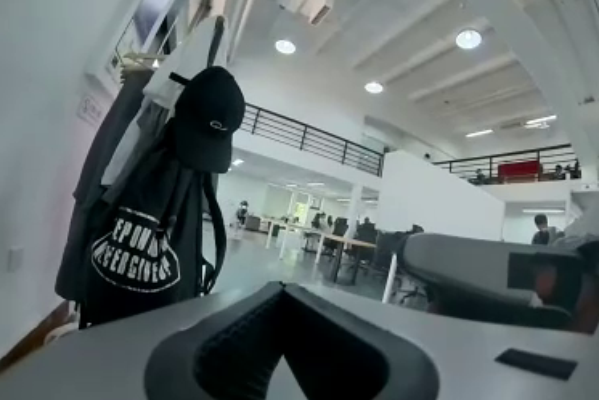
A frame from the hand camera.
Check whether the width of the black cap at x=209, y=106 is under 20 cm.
yes
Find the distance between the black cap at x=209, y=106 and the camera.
21.0 in
